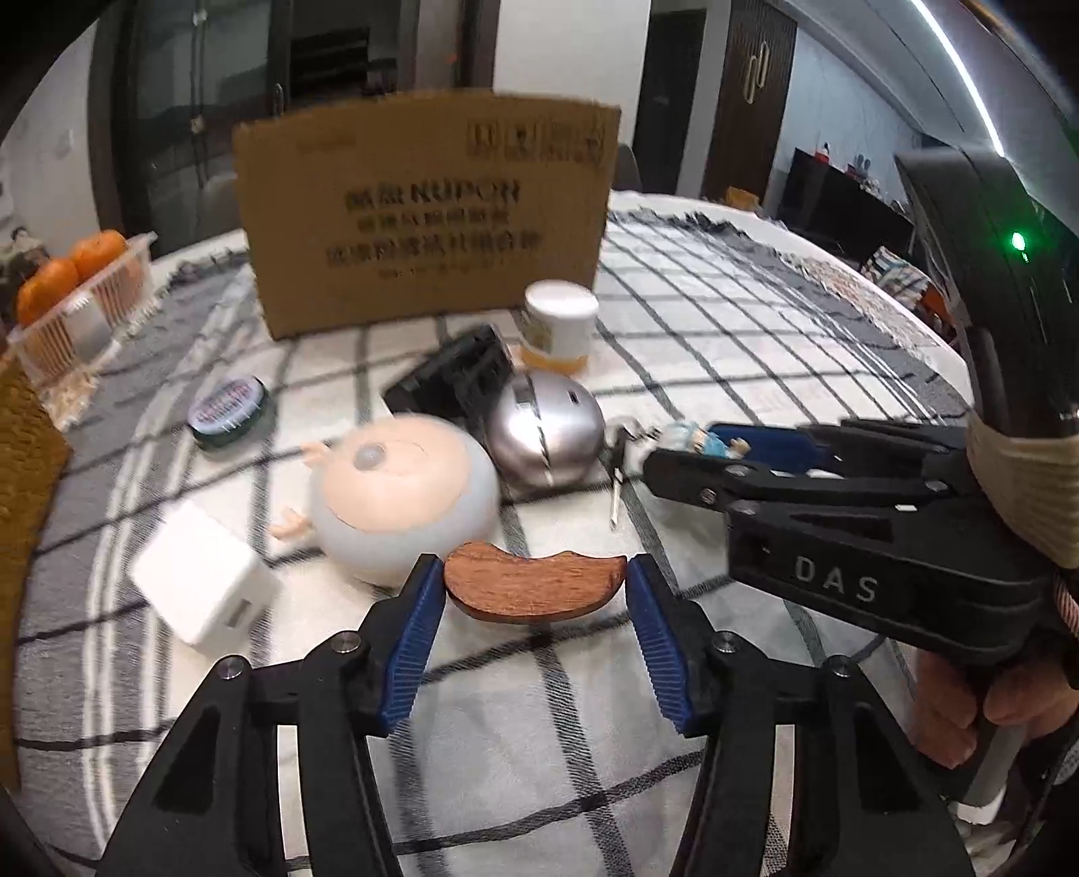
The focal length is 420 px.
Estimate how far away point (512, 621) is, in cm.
11.0
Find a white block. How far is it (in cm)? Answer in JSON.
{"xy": [200, 577], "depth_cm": 10.3}
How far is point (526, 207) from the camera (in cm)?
21.8
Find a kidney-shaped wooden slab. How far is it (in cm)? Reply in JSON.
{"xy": [496, 585], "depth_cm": 11.1}
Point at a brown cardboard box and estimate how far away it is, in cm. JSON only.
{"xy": [402, 205], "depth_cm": 19.7}
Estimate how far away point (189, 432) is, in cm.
17.5
